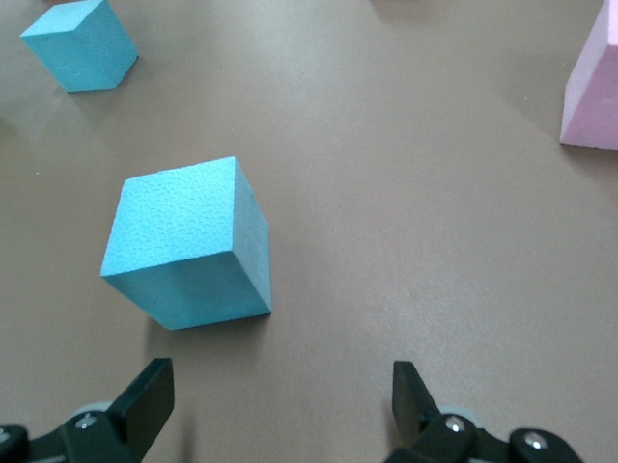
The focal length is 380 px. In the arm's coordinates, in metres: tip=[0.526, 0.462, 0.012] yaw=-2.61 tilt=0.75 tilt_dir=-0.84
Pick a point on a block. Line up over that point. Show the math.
Block: at (187, 253)
Where the gripper would land: (298, 382)
Error right in the picture ≈ -0.035 m
Error up in the picture ≈ 0.041 m
Picture right, in the arm's axes = (cos(yaw), sin(yaw)) = (cos(-2.61), sin(-2.61)) = (-0.862, -0.507)
Picture up, in the arm's axes = (-sin(yaw), cos(yaw)) = (0.507, -0.862)
Move = error right * picture right + error up * picture up = -0.035 * (-0.862, -0.507) + 0.041 * (0.507, -0.862) = (0.051, -0.018) m
Goal = tip + move = (0.526, 0.462) + (0.051, -0.018) = (0.577, 0.444) m
Distance to move = sqrt(0.051^2 + (-0.018)^2) = 0.054 m
Lined up to begin with (within 0.02 m)? 0.054 >= 0.02, so no
